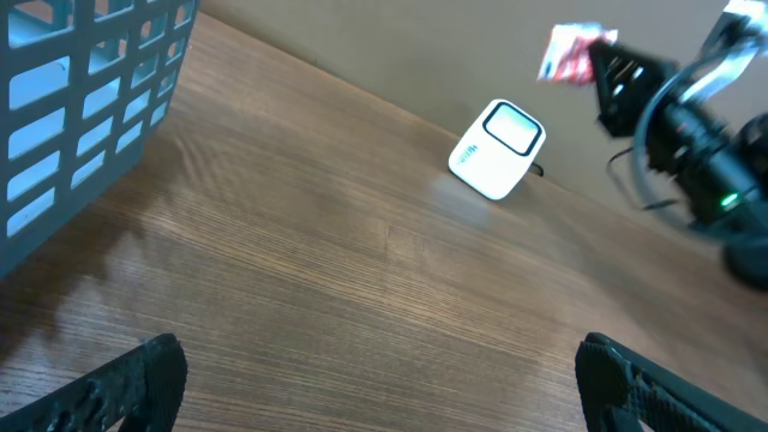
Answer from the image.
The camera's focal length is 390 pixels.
Question: What distance along the pointing axis separates the jaws from the grey-blue plastic basket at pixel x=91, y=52?
Answer: That'd be 10 centimetres.

Question: By how much, and which way, is the grey-blue plastic basket off to the side of the gripper?
Answer: Best guess: 12 centimetres to the left.

